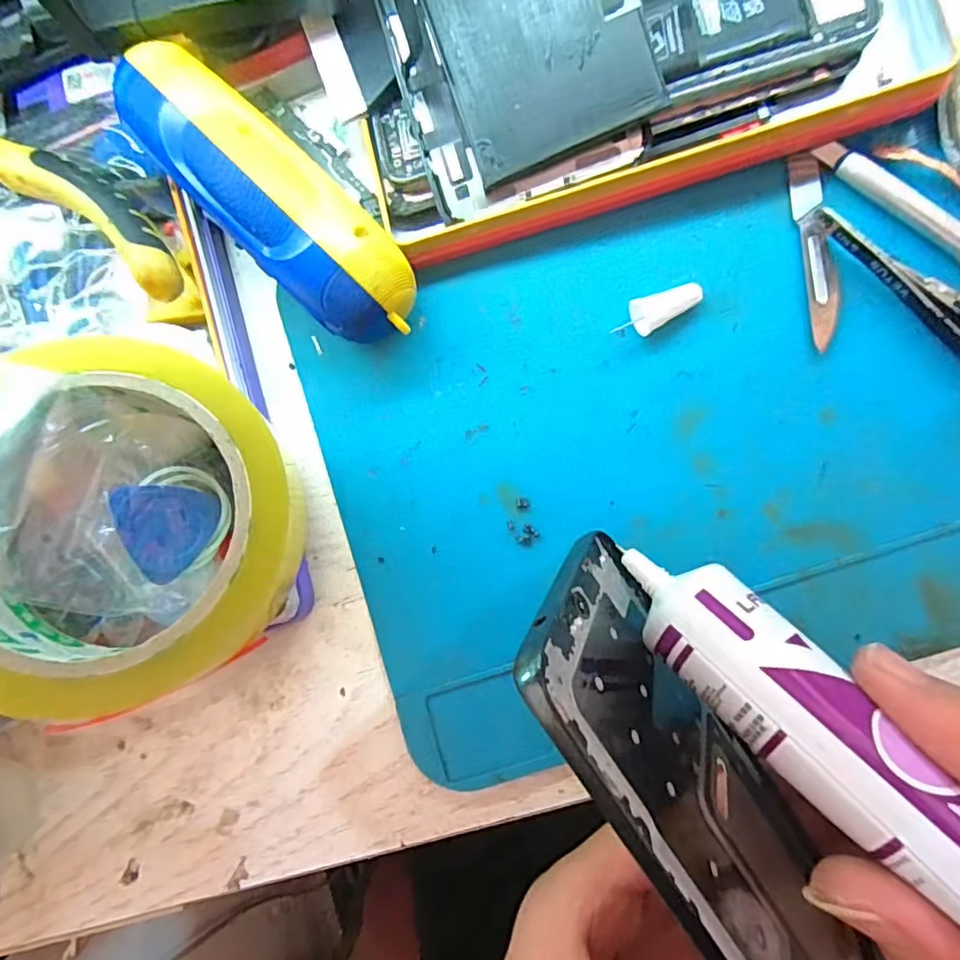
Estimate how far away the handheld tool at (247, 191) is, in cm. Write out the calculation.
Edges: (124, 55), (409, 332)
True span across the view ≈ 12.8 cm
Span in pixels = √((409 - 124)² + (332 - 55)²) = 397 px
Focal length ≈ 590 px
Distance = focal length × true span / span in pixels = 590 × 12.8 / 397 = 19.0 cm
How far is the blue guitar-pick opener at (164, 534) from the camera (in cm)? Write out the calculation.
Edges: (110, 512), (221, 512)
True span across the view ≈ 3.3 cm
Span in pixels = 221 - 110 = 111 px
Distance = focal length × true span / span in pixels = 590 × 3.3 / 111 = 17.5 cm
